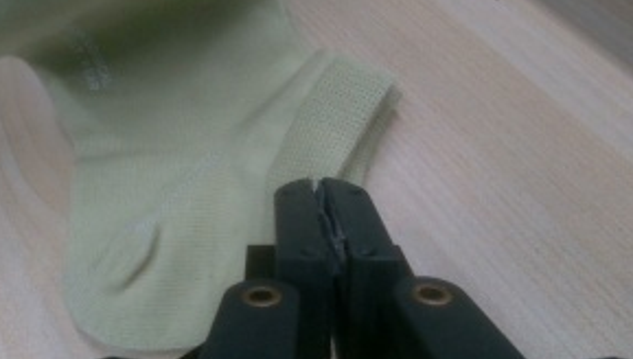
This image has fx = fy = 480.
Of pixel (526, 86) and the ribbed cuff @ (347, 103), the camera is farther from pixel (526, 86).
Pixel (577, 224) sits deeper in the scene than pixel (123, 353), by 2.5 cm.
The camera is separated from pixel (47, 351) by 11.4 cm.
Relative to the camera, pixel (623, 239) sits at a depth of 12.3 cm.
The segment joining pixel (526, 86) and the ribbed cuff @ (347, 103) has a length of 5.9 cm.
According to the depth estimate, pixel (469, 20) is 15.9 cm from the camera.
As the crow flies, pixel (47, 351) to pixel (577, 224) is 13.8 cm.
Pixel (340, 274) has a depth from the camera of 7.2 cm.
